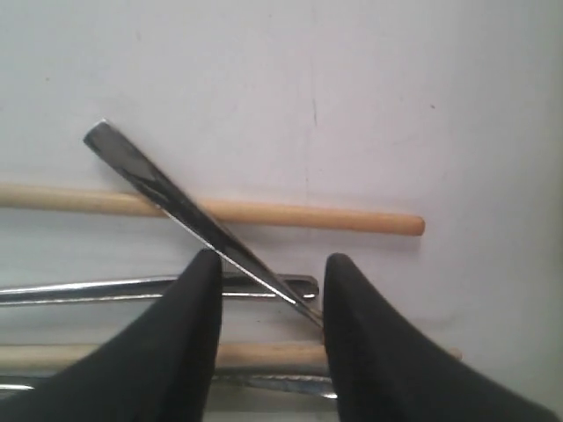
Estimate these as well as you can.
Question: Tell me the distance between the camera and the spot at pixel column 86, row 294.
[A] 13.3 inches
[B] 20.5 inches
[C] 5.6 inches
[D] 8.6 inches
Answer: C

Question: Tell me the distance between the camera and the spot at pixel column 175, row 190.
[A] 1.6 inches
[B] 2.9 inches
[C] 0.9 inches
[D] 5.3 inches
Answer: D

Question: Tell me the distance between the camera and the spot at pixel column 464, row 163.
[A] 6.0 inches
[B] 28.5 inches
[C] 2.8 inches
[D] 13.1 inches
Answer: A

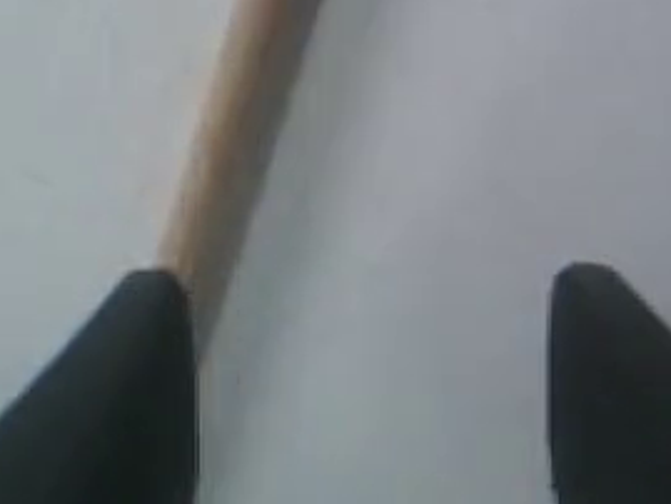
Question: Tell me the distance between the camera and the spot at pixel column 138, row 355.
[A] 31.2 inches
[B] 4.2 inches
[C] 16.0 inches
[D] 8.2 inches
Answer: B

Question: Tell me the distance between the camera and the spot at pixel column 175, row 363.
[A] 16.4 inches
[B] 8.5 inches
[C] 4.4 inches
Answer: C

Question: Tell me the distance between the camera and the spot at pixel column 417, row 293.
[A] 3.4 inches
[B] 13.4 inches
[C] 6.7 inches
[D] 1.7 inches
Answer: C

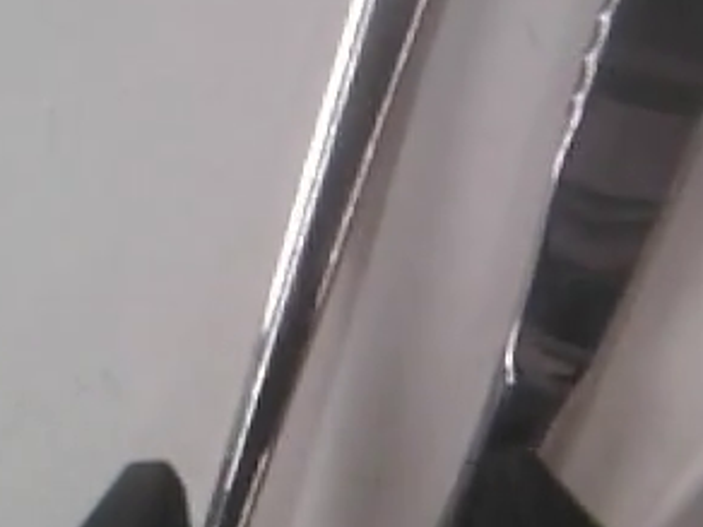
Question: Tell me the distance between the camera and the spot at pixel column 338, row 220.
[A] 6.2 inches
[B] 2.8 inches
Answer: A

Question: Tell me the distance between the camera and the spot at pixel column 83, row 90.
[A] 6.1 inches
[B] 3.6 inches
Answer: A

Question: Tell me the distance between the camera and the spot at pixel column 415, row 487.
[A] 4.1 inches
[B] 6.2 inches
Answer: B

